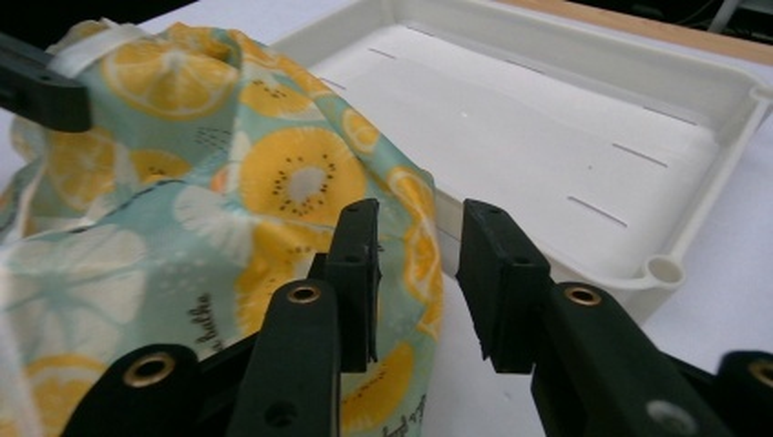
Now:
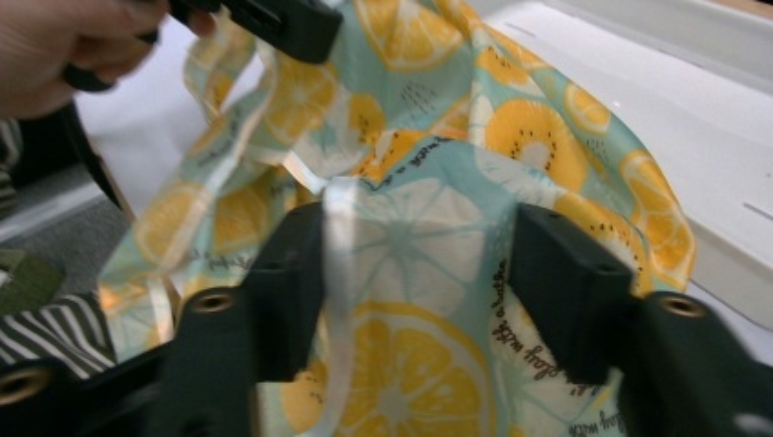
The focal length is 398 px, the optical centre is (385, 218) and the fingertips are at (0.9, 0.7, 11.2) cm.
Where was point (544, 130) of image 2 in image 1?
[318, 153]
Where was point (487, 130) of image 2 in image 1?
[243, 165]
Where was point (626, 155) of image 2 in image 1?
[389, 172]
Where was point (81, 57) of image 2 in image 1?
out of view
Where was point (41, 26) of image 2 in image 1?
out of view
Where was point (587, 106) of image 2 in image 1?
[359, 128]
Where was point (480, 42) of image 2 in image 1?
[245, 77]
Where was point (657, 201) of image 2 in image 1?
[414, 214]
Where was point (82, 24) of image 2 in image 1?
out of view
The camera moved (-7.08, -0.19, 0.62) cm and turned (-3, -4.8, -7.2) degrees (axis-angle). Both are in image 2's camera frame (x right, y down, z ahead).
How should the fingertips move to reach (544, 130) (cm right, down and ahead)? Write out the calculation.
Match in image 1: (318, 153)
Lens distortion: small
Without the rotation = (318, 153) rotated by (3, 4.8, 7.2) degrees = (361, 126)
Parallax in x = 361 - 544 = -183 px
Pixels from centre = 361 - 385 = -24 px
Depth = (focal length * move right - pixels from centre * move ahead) / parallax = (398 * (-7.08) - (-24) * 0.62) / (-183) = (-2817.84 - (-14.88)) / (-183) = -2802.96 / (-183) = 15.3 cm
Right of the camera = (x - centre x) * depth / focal length = (544 - 385) * 15.3 / 398 = 6.1 cm
Down from the camera = (y - centre y) * depth / focal length = (130 - 218) * 15.3 / 398 = -3.4 cm
Offset = (right, down, depth) - fingertips = (6.1, -3.4, 15.3) - (0.9, 0.7, 11.2) = (5.2, -4.1, 4.1) cm
Is that point where the fingertips would close? no
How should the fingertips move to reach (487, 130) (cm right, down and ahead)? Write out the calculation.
Match in image 1: (243, 165)
Lens distortion: small
Without the rotation = (243, 165) rotated by (3, 4.8, 7.2) degrees = (287, 130)
Parallax in x = 287 - 487 = -200 px
Pixels from centre = 287 - 385 = -98 px
Depth = (focal length * move right - pixels from centre * move ahead) / parallax = (398 * (-7.08) - (-98) * 0.62) / (-200) = (-2817.84 - (-60.76)) / (-200) = -2757.08 / (-200) = 13.8 cm
Right of the camera = (x - centre x) * depth / focal length = (487 - 385) * 13.8 / 398 = 3.5 cm
Down from the camera = (y - centre y) * depth / focal length = (130 - 218) * 13.8 / 398 = -3.1 cm
Offset = (right, down, depth) - fingertips = (3.5, -3.1, 13.8) - (0.9, 0.7, 11.2) = (2.6, -3.8, 2.6) cm
Is that point where the fingertips would close? no
